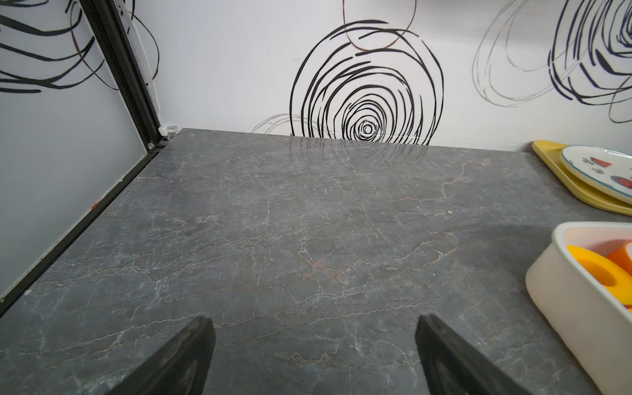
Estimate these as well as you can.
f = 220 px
Which is closest to the camera between the spot at pixel (241, 59) and the spot at pixel (409, 246)?
Answer: the spot at pixel (409, 246)
depth of the spot at pixel (172, 153)
Answer: 14.7 in
Estimate how far from the lens the spot at pixel (387, 52) is.
Answer: 15.7 in
The spot at pixel (393, 213) is it farther from camera than the spot at pixel (133, 44)?
Answer: no
depth of the spot at pixel (527, 126)
Answer: 18.8 in
Any idea how far the spot at pixel (393, 213) is from the spot at pixel (409, 246)?
Answer: 2.1 in
Q: distance between the spot at pixel (527, 126) and the spot at pixel (172, 153)?
Answer: 28.1 in
